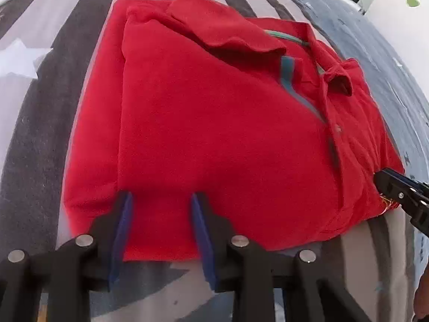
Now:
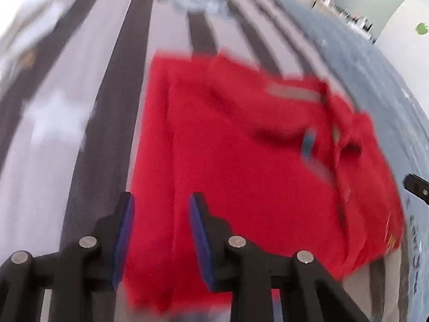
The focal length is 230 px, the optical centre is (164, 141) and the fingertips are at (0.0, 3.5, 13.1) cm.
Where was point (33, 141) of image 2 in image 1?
out of view
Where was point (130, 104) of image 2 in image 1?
[88, 46]
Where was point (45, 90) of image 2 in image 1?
[7, 39]
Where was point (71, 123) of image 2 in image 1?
[27, 66]
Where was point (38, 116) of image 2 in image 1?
out of view
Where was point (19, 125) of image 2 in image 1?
out of view
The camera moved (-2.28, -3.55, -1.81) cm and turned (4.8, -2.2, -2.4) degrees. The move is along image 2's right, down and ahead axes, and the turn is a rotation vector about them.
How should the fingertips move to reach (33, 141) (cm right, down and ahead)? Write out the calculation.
Match in image 1: out of view, so can't triangulate
Estimated depth: about 15.5 cm
Right of the camera: about -10.0 cm
Down from the camera: about 0.0 cm
Offset = (right, down, depth) - fingertips = (-10.0, 0.0, 15.5) - (0.0, 3.5, 13.1) = (-10.0, -3.5, 2.4) cm
Between the fingers? no
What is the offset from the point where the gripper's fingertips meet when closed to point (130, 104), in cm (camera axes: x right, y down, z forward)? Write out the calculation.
Match in image 1: (88, 46)
Lens distortion: too large to triangulate
Estimated depth: about 19.5 cm
Right of the camera = (x - centre x) * depth / focal length = (130 - 164) * 19.5 / 230 = -2.9 cm
Down from the camera = (y - centre y) * depth / focal length = (104 - 141) * 19.5 / 230 = -3.1 cm
Offset = (right, down, depth) - fingertips = (-2.9, -3.1, 19.5) - (0.0, 3.5, 13.1) = (-2.9, -6.6, 6.4) cm
Between the fingers? no
